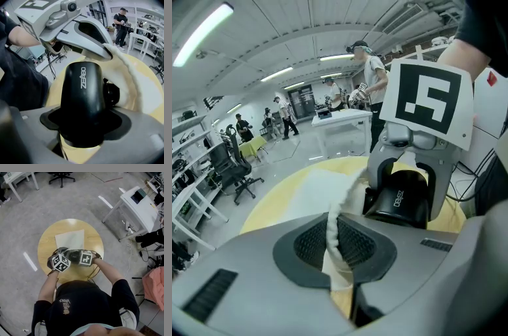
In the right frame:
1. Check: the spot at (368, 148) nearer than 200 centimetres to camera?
Yes
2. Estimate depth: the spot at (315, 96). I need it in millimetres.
It's 4776 millimetres away.
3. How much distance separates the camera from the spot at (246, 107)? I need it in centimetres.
Roughly 360.5 centimetres from the viewpoint.
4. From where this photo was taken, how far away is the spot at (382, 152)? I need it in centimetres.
The camera is 13.2 centimetres from the spot at (382, 152).
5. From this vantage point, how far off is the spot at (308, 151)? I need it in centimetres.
It's about 238.4 centimetres away.
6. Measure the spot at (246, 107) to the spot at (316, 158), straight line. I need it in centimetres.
I'd say 578.9 centimetres.
